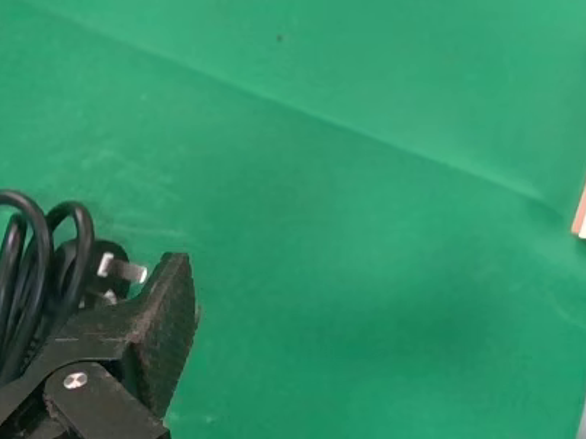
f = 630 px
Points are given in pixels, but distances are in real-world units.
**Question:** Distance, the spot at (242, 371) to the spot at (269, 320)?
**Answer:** 2.5 cm

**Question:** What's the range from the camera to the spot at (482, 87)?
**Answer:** 30.4 cm

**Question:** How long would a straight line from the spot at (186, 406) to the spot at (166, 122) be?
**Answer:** 12.6 cm

